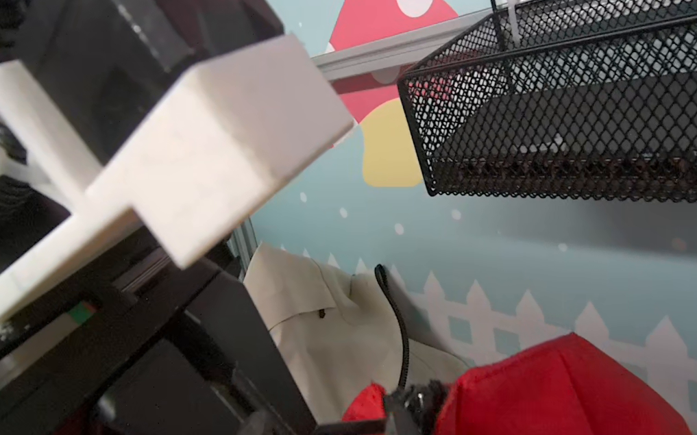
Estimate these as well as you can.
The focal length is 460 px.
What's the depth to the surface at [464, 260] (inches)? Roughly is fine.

22 in

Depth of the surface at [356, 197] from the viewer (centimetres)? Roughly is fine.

64 cm

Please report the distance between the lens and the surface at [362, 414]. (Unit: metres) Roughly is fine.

0.15 m

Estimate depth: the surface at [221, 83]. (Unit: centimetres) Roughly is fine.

7 cm

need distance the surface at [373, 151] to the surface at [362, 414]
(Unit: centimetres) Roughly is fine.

46 cm

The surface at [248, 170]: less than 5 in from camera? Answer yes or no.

Yes

